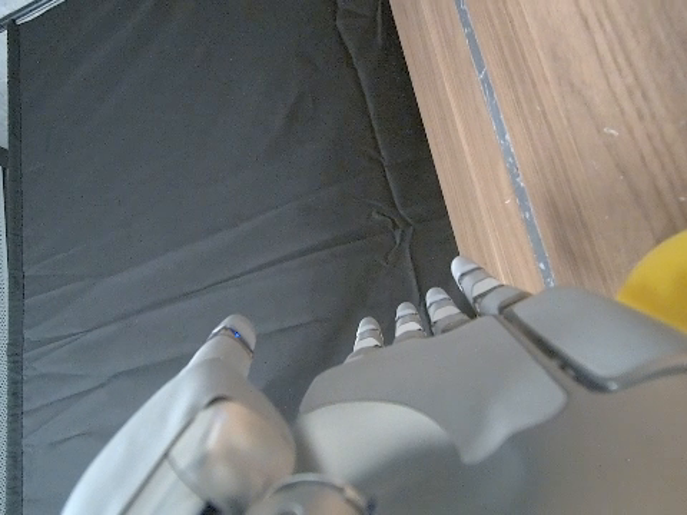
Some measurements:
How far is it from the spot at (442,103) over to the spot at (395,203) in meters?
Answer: 0.181 m
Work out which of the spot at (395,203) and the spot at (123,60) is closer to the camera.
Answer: the spot at (395,203)
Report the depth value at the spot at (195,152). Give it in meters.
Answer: 0.636 m
